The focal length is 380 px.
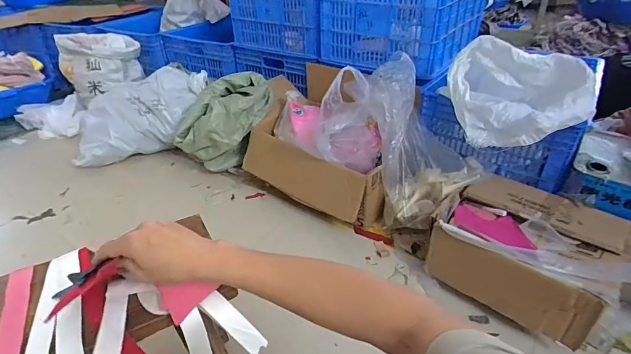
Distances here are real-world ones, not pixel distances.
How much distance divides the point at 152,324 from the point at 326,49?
1.199 metres

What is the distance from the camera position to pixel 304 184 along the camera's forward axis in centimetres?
128.2

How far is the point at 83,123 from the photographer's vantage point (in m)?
1.576

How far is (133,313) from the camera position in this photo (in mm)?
496

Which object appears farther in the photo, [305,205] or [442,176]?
[305,205]

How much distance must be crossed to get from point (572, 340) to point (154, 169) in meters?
1.522

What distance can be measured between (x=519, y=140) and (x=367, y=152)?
1.473 ft

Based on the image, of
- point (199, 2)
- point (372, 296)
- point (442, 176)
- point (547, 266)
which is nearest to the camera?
point (372, 296)

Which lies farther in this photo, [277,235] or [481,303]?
[277,235]

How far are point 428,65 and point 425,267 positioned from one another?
2.164ft

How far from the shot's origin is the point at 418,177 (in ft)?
3.847

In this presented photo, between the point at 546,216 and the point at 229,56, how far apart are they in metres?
1.430

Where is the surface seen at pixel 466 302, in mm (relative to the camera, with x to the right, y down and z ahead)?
(406, 338, 1010)

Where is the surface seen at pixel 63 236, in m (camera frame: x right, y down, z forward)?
(-0.830, 0.196, 1.237)

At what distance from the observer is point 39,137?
6.154 ft

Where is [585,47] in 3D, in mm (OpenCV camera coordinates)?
(1665, -799, 2322)

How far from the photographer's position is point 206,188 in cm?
147.0

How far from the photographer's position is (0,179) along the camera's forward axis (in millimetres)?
1563

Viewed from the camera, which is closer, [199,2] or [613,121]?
[613,121]

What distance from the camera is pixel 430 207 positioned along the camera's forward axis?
3.780 ft

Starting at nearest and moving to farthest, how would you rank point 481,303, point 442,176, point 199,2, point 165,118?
point 481,303 → point 442,176 → point 165,118 → point 199,2

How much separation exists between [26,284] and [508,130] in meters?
1.064

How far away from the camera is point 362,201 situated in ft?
3.823
